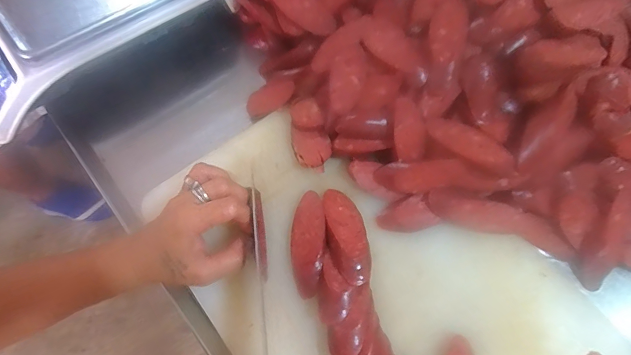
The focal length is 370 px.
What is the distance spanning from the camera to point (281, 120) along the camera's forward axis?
1.390 ft

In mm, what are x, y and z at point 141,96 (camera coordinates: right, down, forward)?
(-237, -110, 498)

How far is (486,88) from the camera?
1.202ft

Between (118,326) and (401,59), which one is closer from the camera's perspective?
(401,59)

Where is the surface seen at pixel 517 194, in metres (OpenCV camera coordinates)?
(0.215, 0.018, 0.390)

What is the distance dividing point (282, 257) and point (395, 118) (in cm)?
17.6

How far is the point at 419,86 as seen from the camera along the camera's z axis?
372 millimetres

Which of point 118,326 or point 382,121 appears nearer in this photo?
point 382,121

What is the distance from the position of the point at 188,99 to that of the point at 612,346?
586 millimetres

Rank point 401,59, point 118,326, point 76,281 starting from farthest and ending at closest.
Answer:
point 118,326
point 401,59
point 76,281

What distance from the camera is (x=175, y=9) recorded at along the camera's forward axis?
426mm

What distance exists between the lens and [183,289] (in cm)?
37.3

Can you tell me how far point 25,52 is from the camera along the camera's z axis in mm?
368

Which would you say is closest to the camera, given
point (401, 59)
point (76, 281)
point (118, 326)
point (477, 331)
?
point (76, 281)

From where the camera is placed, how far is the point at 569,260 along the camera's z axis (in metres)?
0.387

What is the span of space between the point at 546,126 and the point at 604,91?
6.7 cm

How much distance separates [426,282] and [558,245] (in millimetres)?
153

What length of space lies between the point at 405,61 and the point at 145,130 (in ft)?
1.281

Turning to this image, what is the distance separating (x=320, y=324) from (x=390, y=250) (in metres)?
0.101

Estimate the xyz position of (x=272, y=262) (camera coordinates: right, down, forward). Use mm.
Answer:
(-42, 83, 357)

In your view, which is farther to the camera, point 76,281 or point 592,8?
point 592,8

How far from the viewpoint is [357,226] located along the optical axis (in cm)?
36.1

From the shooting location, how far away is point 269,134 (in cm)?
41.7
